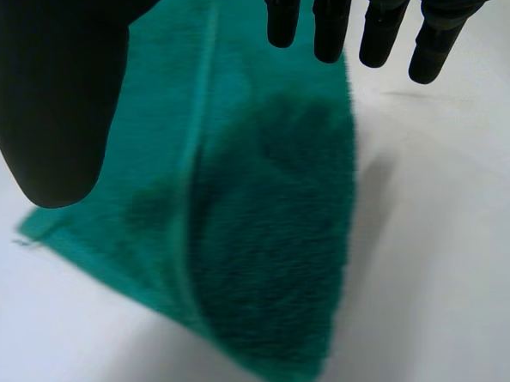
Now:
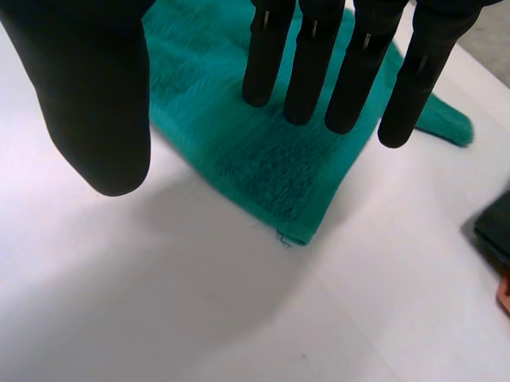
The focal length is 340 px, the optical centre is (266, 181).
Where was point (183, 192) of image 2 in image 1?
[418, 160]
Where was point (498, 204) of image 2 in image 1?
out of view
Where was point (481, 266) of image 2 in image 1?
out of view
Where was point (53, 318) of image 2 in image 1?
[408, 257]
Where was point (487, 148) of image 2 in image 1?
out of view
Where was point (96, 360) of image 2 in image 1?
[447, 273]
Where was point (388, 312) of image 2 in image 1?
out of view
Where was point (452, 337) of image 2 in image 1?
out of view
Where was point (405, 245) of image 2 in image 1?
out of view
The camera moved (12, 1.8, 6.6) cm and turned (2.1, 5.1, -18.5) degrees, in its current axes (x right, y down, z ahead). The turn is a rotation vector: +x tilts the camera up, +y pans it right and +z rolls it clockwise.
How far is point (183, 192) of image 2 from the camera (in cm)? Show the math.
Same point in image 1: (418, 160)
Lens distortion: small
Without the rotation = (418, 160) rotated by (-2.1, -5.1, 18.5) degrees = (380, 216)
Parallax in x = 380 - 183 = 197 px
Pixels from centre = 380 - 266 = 114 px
Depth = (focal length · move right - pixels from centre · move ahead) / parallax = (340 · 12 - 114 · 6.6) / 197 = (4080 - 752.4) / 197 = 3327.6 / 197 = 16.9 cm
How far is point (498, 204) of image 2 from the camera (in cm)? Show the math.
Same point in image 1: out of view, so can't triangulate
Depth by eye ≈ 22.4 cm
